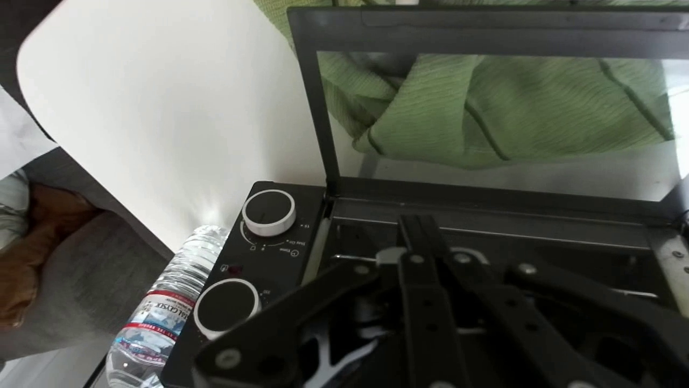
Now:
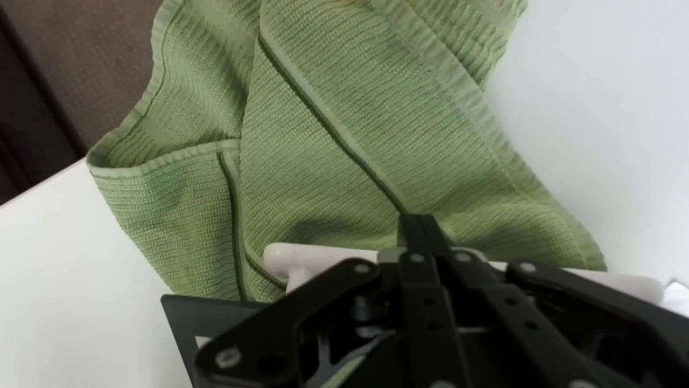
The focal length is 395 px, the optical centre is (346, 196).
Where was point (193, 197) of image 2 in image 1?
out of view
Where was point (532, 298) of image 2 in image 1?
on the gripper
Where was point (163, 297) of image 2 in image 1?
[289, 11]
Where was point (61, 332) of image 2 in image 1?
[176, 95]
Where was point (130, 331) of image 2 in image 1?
[236, 89]
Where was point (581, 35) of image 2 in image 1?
out of view
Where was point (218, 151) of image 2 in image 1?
out of view
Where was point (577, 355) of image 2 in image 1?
on the gripper
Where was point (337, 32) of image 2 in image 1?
out of view
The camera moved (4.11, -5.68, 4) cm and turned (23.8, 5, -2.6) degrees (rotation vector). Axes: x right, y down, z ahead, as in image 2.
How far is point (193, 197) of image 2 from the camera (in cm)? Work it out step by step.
Match in image 1: out of view, so can't triangulate
Depth ~ 24.1 cm
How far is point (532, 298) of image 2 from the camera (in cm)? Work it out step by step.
Match in image 1: it moves with the camera, so can't triangulate
Depth ~ 11.4 cm
